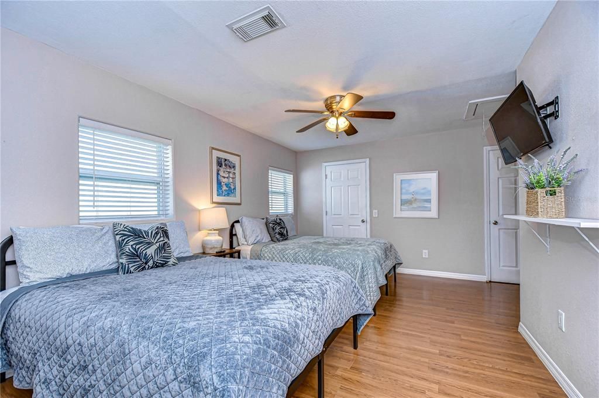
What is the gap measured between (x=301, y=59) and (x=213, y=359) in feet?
7.29

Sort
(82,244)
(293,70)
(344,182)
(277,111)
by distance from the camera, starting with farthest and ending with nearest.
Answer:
(344,182)
(277,111)
(293,70)
(82,244)

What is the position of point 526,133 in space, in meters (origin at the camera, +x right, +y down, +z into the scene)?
(1.61, -0.46, 1.92)

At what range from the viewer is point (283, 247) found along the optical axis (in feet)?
11.3

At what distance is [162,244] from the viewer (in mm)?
2338

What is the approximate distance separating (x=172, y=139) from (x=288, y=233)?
7.12 ft

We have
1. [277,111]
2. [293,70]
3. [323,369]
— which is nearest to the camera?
[323,369]

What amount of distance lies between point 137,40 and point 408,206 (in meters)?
4.42

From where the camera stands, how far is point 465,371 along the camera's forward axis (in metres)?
1.92

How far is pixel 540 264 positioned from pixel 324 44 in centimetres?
235

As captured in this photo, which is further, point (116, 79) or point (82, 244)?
point (116, 79)

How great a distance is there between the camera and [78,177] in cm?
227

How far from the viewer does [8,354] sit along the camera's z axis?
5.27ft

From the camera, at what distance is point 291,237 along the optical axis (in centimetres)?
442

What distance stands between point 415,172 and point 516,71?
2.42m

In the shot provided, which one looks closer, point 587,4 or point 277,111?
point 587,4

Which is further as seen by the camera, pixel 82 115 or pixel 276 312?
pixel 82 115

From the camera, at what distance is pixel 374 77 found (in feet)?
8.59

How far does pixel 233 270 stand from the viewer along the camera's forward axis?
210cm

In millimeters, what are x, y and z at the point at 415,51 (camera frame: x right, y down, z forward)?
(934, -1193, 2189)

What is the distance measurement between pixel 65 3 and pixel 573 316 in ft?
11.8

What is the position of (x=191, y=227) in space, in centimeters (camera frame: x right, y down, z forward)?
(-132, 35, 331)

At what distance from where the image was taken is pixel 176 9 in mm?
1705
